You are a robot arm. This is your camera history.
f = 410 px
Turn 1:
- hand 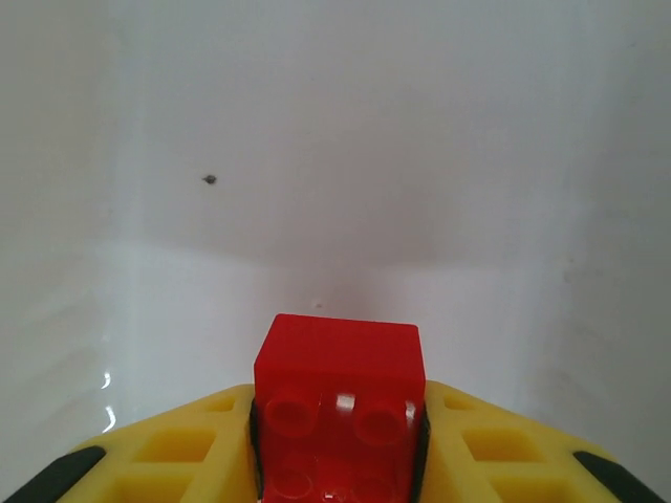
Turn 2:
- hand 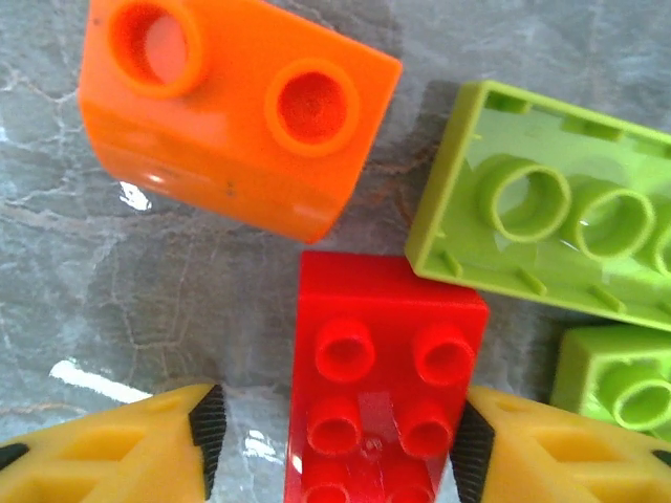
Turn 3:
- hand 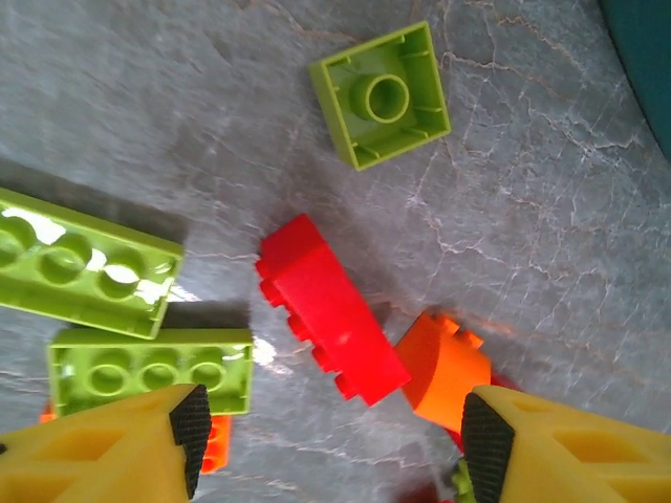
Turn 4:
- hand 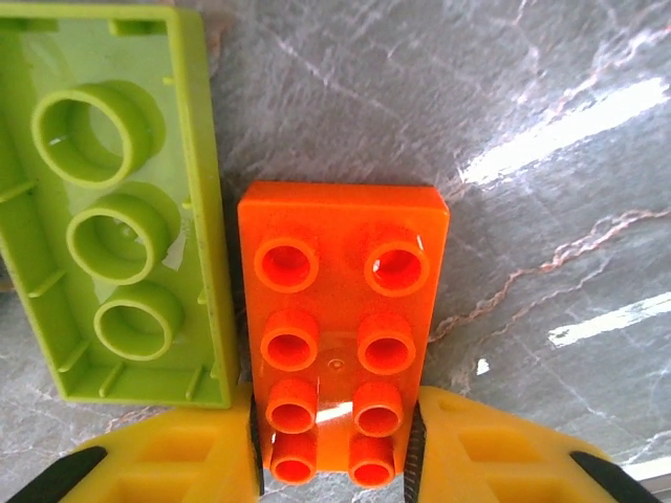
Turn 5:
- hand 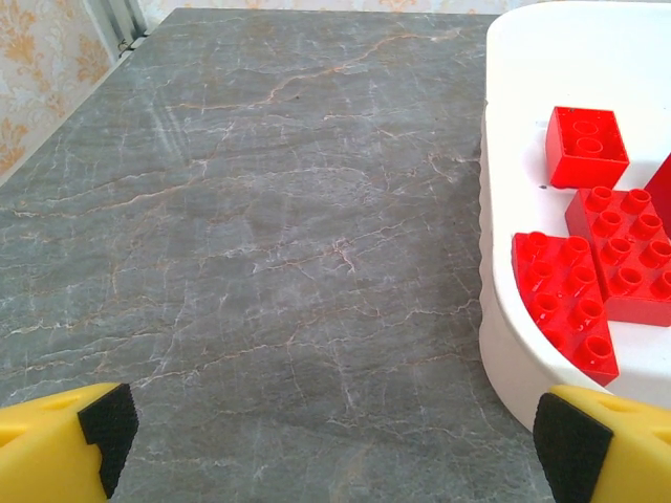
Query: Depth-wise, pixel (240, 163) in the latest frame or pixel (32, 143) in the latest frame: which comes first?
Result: Pixel (240, 163) in the latest frame
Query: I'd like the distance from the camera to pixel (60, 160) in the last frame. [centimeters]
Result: About 27.3 centimetres
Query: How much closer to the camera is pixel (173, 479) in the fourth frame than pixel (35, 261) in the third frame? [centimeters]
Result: 6.0 centimetres
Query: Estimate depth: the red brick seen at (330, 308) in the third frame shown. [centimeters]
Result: About 12.6 centimetres
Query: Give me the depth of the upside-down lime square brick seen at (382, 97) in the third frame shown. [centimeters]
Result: About 12.3 centimetres
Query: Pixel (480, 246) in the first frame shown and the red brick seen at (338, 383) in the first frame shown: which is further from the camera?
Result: Pixel (480, 246) in the first frame shown
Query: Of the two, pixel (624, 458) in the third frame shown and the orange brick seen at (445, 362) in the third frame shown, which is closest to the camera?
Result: Pixel (624, 458) in the third frame shown
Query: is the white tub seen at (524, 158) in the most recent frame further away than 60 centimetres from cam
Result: No
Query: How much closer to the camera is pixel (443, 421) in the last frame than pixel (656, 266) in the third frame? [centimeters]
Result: 4.4 centimetres
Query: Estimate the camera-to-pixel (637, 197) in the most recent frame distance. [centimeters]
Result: About 19.6 centimetres
